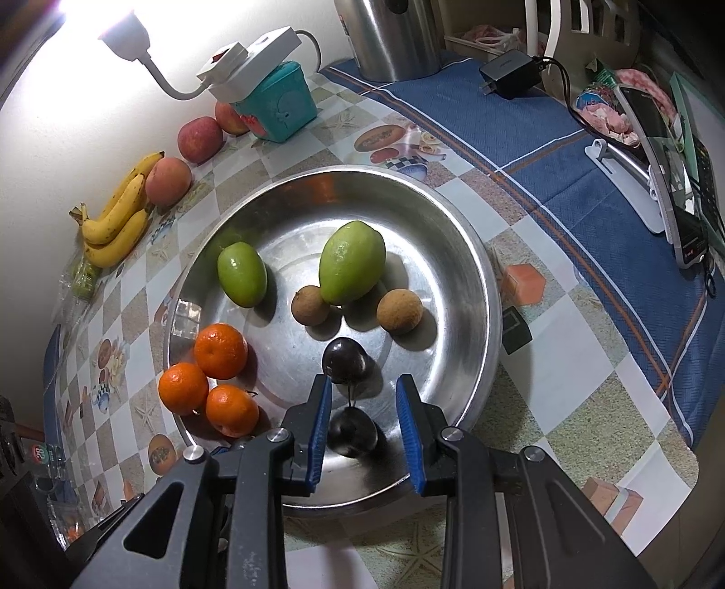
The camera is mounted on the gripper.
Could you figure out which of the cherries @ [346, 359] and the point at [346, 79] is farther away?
The point at [346, 79].

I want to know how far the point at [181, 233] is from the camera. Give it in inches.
~10.6in.

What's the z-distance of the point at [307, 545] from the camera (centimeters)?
~13.2cm.

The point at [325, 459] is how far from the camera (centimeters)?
~15.0cm.

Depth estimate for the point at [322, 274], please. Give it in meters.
~0.163m.

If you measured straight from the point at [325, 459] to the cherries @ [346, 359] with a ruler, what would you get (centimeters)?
~6.4cm.

